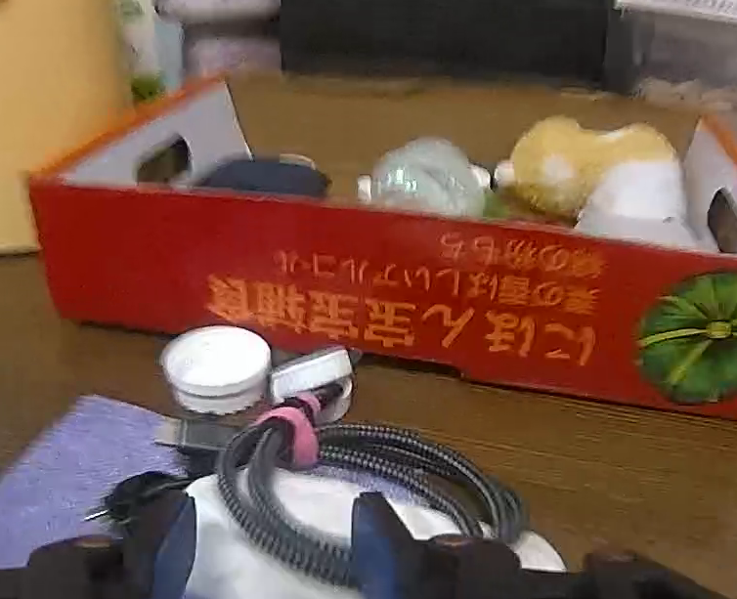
* **range the spot at <58, 320> to the spot at <662, 239> (m):** 0.28
* **camera-nearest of the spot at <246, 457> and the spot at <335, 287>:** spot at <246, 457>
* **depth at the spot at <379, 86> (m):** 0.45
* **closest to lens, the spot at <652, 323> or the spot at <58, 320>:** spot at <652, 323>
